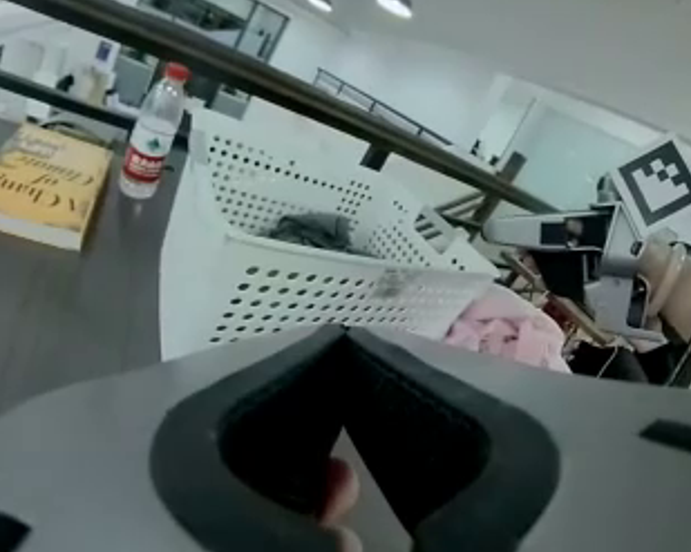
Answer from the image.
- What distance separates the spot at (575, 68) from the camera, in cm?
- 299.4 cm
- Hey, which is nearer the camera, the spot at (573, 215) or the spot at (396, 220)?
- the spot at (573, 215)
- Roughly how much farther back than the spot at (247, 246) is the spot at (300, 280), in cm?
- 4.5 cm
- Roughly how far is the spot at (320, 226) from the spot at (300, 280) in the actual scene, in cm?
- 23.0 cm
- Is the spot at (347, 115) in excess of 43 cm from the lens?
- yes
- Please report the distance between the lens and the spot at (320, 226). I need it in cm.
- 47.6 cm
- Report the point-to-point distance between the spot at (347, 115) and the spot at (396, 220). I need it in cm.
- 41.5 cm
